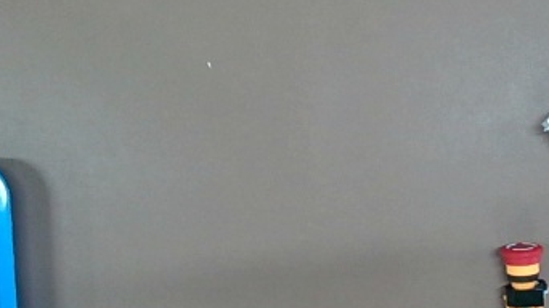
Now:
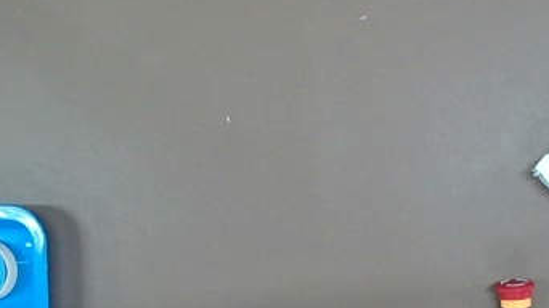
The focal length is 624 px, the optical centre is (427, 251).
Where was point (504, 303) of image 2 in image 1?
[510, 269]
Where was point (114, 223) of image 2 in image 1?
[86, 179]
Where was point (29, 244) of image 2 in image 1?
out of view
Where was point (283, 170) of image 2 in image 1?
[270, 122]
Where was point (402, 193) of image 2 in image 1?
[400, 148]
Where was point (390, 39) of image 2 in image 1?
out of view
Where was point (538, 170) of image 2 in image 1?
out of view
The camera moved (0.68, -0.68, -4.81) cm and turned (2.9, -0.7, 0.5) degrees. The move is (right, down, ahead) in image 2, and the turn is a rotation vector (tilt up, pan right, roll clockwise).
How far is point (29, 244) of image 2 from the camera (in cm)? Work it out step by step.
Same point in image 1: out of view, so can't triangulate
Estimated depth ≈ 63.3 cm
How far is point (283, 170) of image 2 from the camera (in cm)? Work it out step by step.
Same point in image 1: (270, 122)
Lens distortion: small
With the camera's turn undone = (270, 122) rotated by (-2.9, 0.7, -0.5) degrees = (278, 156)
Parallax in y = 156 − 170 = -14 px
Pixels from centre = 156 − 251 = -95 px
Depth = (focal length × move down − pixels from centre × move ahead) / parallax = (624 × (-0.68) − (-95) × (-4.81)) / (-14) = (-424.32 − 456.95) / (-14) = -881.27 / (-14) = 62.9 cm
